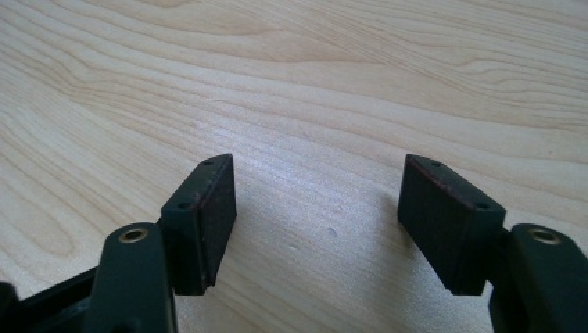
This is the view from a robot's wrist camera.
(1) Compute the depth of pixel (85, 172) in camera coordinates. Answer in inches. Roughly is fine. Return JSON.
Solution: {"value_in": 5}
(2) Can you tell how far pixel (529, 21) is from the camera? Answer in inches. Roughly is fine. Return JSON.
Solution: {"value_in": 6}
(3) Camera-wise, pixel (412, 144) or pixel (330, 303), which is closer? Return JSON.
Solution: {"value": "pixel (330, 303)"}
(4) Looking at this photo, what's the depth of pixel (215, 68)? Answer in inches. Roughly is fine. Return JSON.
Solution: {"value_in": 6}
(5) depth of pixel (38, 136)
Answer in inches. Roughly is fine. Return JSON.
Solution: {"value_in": 5}
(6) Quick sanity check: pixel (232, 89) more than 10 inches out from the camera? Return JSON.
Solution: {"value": false}
